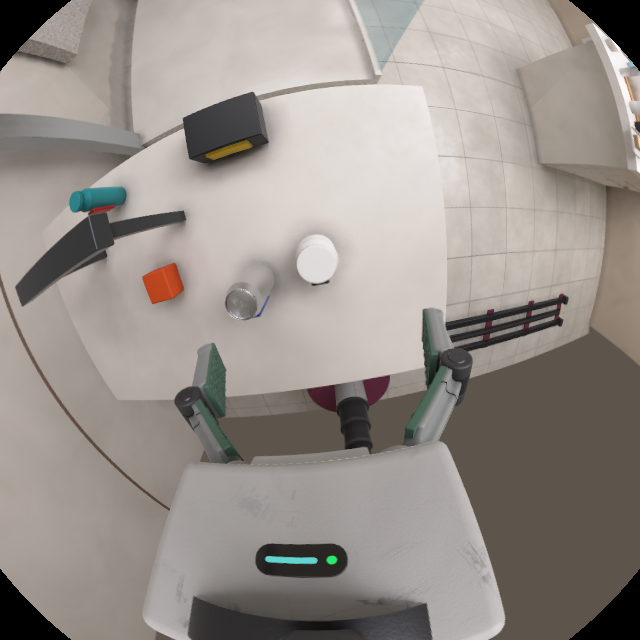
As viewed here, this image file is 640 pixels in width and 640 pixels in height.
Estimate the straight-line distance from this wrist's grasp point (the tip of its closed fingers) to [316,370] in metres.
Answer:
0.385

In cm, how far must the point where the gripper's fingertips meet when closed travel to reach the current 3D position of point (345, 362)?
37.7

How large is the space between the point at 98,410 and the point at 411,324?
3.892ft

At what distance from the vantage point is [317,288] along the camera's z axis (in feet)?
1.462

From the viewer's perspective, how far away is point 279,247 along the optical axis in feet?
1.345

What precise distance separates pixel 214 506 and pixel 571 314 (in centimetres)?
280.4

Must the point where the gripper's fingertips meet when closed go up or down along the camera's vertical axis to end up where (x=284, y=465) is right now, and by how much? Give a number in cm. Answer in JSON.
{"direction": "down", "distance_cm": 2.4}

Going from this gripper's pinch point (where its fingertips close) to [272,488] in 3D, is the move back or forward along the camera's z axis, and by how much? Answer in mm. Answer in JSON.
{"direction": "back", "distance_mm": 108}

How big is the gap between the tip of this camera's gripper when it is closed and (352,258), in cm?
29.7

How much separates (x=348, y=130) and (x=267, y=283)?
0.292m

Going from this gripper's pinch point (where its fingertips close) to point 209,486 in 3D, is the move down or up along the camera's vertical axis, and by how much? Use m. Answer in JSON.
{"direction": "down", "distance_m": 0.030}

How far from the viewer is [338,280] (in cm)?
43.9

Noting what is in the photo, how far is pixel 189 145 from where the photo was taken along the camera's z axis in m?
0.269

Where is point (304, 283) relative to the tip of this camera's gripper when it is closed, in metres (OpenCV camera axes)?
(-0.027, -0.081, 0.283)

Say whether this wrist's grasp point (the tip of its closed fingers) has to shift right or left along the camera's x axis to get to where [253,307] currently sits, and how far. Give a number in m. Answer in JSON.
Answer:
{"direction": "left", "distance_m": 0.089}

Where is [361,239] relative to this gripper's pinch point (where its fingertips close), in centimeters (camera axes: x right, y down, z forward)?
(7.3, -15.4, 24.8)

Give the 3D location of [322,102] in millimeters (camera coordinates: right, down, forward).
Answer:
(4, -362, 293)

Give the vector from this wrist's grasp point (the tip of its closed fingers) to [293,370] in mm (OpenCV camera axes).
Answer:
(-57, 97, 372)

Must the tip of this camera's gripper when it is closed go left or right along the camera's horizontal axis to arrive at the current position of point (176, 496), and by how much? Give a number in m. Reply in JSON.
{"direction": "left", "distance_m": 0.038}

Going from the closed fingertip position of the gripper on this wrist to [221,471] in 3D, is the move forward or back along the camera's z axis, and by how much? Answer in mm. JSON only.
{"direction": "back", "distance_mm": 103}
